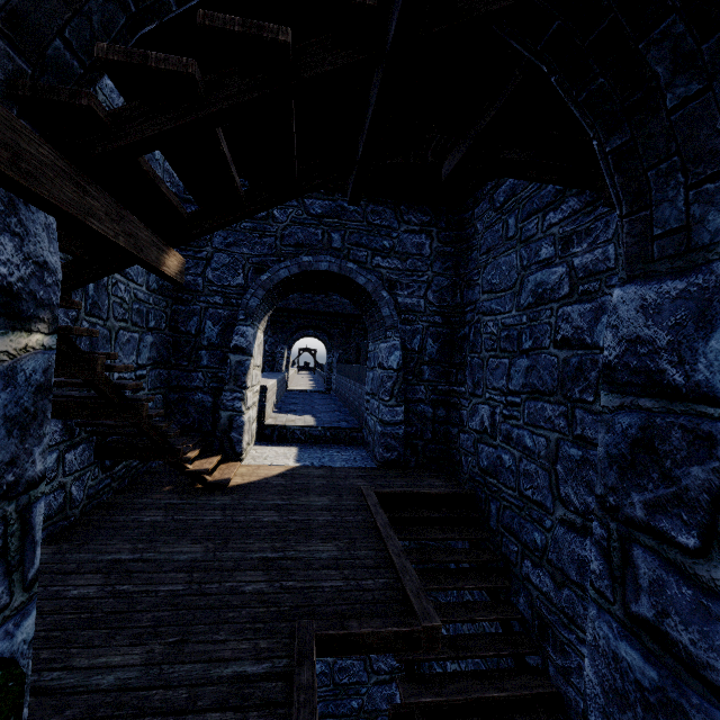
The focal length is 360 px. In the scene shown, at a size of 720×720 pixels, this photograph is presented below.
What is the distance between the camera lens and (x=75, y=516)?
4.54m

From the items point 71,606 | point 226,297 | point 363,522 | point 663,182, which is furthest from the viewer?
point 226,297

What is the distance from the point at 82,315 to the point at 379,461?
5.72 m

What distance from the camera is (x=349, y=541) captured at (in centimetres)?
446

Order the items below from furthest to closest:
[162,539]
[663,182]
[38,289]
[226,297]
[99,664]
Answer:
1. [226,297]
2. [162,539]
3. [99,664]
4. [663,182]
5. [38,289]

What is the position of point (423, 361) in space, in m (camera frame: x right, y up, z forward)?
(1.41, -0.04, 7.98)

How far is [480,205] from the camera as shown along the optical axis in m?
7.28

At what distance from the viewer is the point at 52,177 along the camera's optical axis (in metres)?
1.29

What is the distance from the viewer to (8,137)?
1.10 m

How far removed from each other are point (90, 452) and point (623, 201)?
240 inches

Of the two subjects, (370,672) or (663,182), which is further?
(370,672)

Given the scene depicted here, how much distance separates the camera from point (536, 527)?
4957 mm

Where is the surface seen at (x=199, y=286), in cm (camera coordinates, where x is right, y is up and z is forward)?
(-324, 149, 727)

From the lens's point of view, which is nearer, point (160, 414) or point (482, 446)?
point (160, 414)

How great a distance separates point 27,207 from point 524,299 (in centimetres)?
569

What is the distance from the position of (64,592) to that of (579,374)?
18.8 feet

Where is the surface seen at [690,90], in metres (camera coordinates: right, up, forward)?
(1.37, 1.12, 1.49)

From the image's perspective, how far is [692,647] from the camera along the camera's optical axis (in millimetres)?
1499

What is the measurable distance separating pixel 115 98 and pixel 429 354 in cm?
667

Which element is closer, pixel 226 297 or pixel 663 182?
pixel 663 182

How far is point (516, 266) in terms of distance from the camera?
5.86 meters

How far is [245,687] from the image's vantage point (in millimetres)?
2391

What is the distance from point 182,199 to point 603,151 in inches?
290
